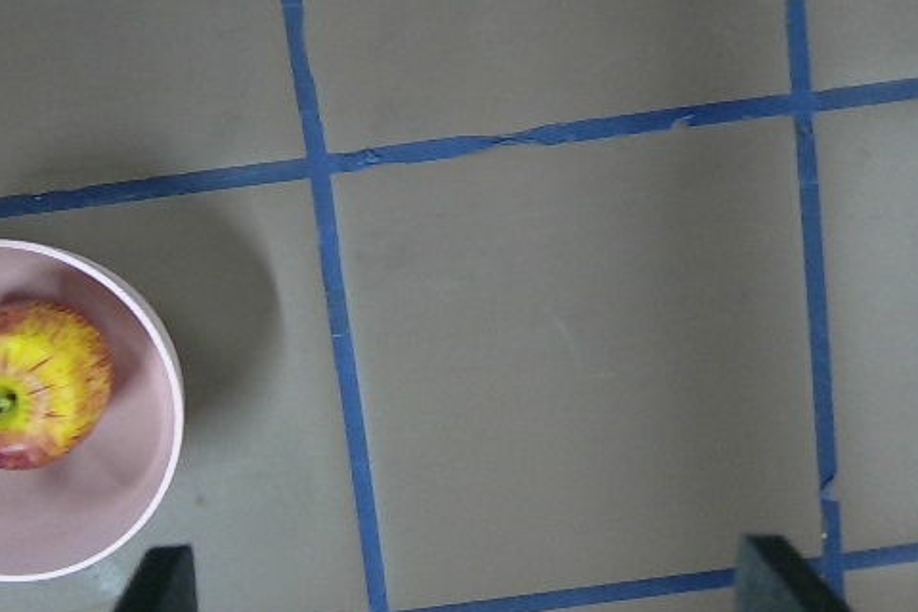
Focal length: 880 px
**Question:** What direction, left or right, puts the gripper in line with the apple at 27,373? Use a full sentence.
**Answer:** Relative to the end effector, the apple at 27,373 falls on the left.

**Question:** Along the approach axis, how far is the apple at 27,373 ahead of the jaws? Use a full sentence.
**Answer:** The approach depth from the fingertips to the apple at 27,373 is about 21.0 centimeters.

